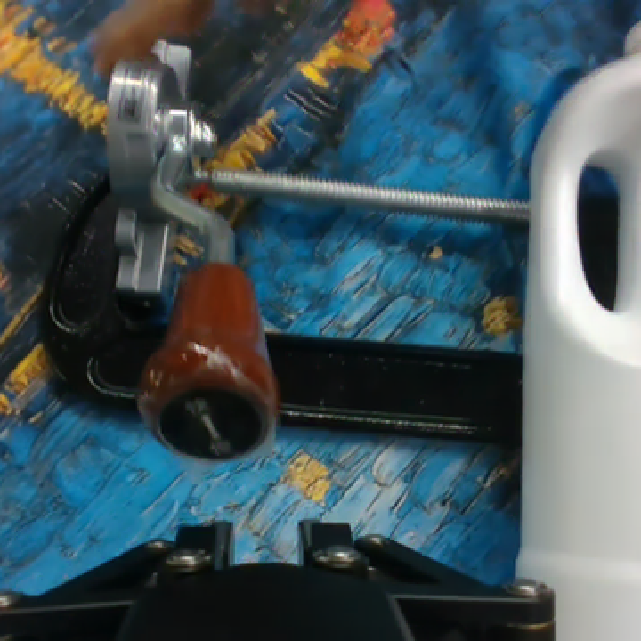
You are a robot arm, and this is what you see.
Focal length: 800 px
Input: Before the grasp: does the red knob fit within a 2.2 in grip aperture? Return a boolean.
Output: True
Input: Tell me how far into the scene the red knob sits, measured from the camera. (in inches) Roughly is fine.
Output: 9
